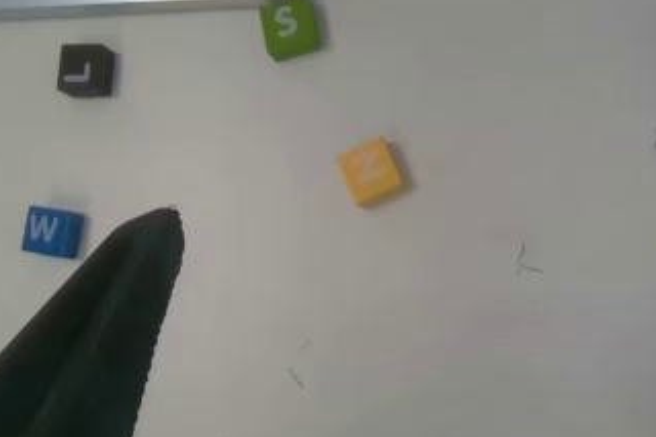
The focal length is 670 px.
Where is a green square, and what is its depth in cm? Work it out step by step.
Pixel: (290, 29)
Edge pixels: (283, 1), (297, 55)
Size in pixels = √((297 − 283)² + (55 − 1)²) = 56 px
Real size ≈ 3.2 cm
Depth = focal length × real size ÷ size in pixels = 670 × 3.2 ÷ 56 = 38.3 cm
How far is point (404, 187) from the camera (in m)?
0.385
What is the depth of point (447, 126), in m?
0.383
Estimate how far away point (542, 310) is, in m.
0.365
